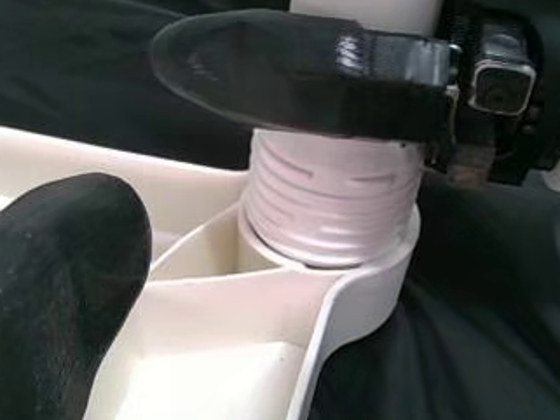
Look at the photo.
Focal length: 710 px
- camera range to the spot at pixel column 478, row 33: 16 centimeters
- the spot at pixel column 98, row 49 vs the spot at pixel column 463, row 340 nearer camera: the spot at pixel column 463, row 340
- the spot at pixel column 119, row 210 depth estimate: 9 centimeters
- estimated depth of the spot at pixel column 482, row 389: 20 centimeters
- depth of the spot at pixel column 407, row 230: 21 centimeters
